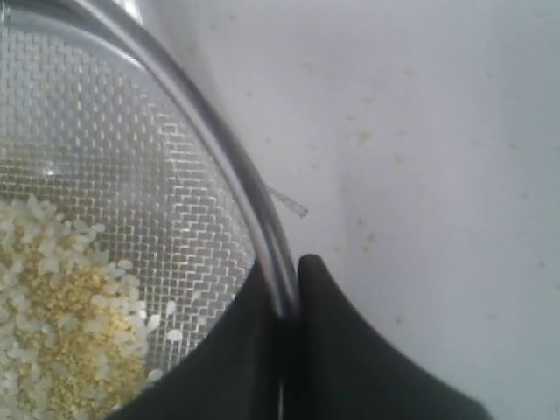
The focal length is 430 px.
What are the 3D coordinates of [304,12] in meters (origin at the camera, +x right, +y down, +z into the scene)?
(0.010, -0.067, 0.162)

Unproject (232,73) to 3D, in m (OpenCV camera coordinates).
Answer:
(-0.018, -0.045, 0.166)

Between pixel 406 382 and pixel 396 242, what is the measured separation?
9.9 cm

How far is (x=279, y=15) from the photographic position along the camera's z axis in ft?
0.535

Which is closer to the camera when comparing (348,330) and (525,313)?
(348,330)

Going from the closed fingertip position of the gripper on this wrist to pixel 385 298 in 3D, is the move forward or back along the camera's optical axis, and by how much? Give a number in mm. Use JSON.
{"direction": "forward", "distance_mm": 47}

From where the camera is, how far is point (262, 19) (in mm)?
164

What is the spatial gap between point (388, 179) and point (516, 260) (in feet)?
0.183

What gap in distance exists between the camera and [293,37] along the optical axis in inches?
6.43

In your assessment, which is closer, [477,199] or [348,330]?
[348,330]

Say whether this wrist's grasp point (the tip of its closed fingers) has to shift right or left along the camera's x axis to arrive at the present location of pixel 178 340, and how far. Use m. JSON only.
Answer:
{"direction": "left", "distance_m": 0.034}

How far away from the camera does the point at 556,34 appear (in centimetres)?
15.7

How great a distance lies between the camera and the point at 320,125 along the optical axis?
165 mm

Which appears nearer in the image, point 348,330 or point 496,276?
point 348,330

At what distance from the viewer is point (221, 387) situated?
0.217ft

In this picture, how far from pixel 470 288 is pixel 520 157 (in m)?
0.052

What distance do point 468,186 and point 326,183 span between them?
0.053m

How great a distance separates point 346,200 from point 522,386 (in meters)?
0.097

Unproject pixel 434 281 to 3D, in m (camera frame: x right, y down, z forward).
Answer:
(0.059, 0.034, 0.165)

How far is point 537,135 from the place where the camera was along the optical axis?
0.159 metres

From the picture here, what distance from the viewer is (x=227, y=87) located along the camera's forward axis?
0.166m

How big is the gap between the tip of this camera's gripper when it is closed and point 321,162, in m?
0.065

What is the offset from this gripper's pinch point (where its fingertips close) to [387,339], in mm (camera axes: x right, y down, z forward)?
(42, 25, 48)

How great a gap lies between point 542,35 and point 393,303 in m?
0.112

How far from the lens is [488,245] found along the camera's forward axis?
0.163m
